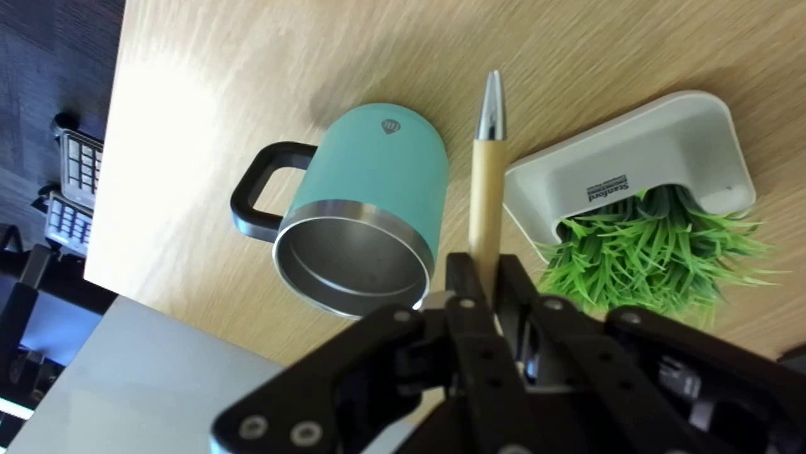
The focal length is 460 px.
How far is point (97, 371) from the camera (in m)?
0.65
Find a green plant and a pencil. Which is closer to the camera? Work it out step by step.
Green plant: at (655, 252), depth ≈ 26.4 cm
Pencil: at (485, 208), depth ≈ 16.0 cm
Compare the depths: 16.0 < 26.4
Answer: pencil
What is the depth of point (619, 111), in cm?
27.9
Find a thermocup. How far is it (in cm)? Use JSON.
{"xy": [384, 164], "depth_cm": 25.6}
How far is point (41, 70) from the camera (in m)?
1.38
